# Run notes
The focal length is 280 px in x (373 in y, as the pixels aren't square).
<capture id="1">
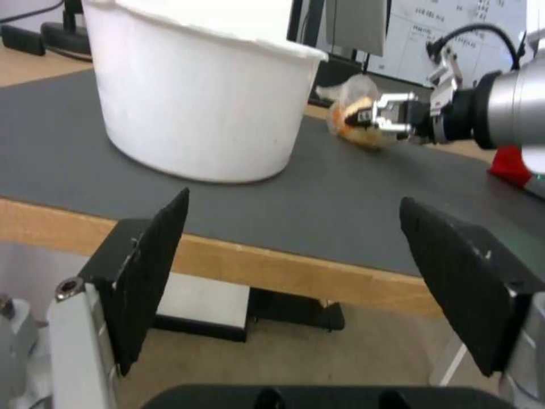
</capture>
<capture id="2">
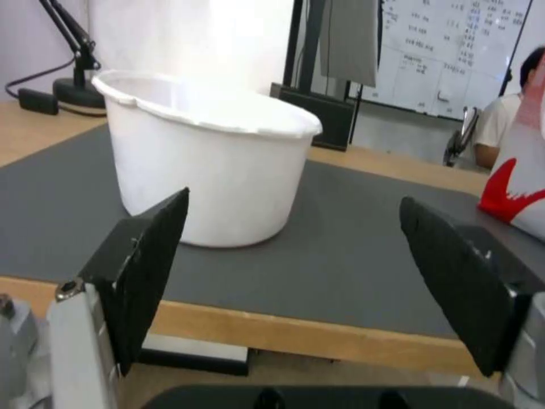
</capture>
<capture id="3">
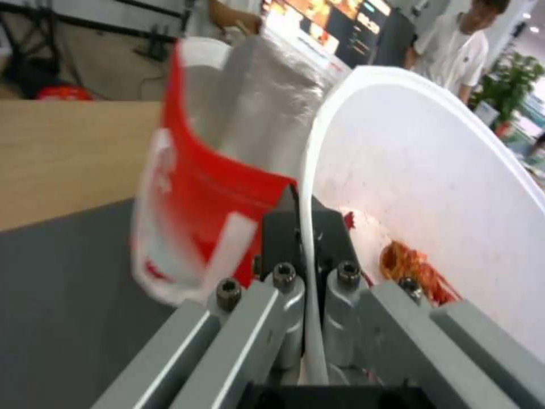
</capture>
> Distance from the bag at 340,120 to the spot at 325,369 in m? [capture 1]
0.925 m
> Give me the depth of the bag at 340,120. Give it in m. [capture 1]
0.449 m
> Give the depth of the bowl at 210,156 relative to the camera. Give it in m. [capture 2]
0.222 m
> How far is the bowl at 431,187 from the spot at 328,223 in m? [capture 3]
0.139 m
